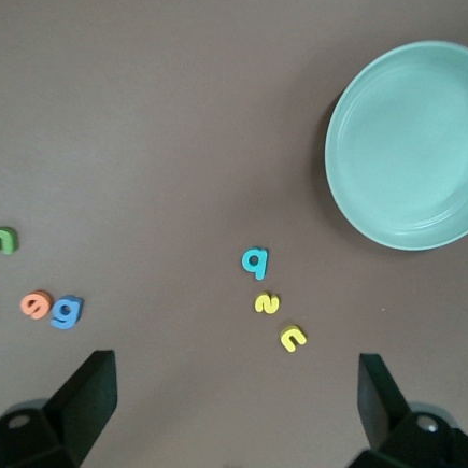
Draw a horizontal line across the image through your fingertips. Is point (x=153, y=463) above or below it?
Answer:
Below.
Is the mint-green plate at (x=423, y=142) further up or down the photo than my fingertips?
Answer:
Up.
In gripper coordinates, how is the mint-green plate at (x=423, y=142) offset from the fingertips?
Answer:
Right by 16.9 centimetres; up by 9.9 centimetres; forward by 26.5 centimetres.
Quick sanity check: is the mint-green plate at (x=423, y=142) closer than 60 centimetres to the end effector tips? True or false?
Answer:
True.
